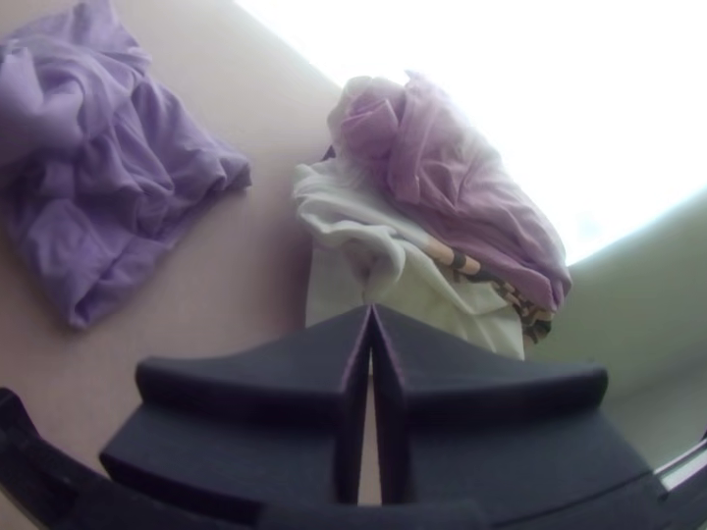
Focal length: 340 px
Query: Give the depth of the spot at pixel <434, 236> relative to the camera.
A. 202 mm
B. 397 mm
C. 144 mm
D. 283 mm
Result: D.
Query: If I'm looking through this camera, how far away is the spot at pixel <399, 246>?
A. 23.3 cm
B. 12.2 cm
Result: A.
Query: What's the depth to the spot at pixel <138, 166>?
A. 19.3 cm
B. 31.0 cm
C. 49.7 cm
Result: A.
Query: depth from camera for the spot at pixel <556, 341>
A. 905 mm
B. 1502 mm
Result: A.
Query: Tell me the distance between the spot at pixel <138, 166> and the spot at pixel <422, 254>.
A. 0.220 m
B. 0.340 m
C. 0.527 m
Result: A.
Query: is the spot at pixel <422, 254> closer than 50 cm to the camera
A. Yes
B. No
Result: A.
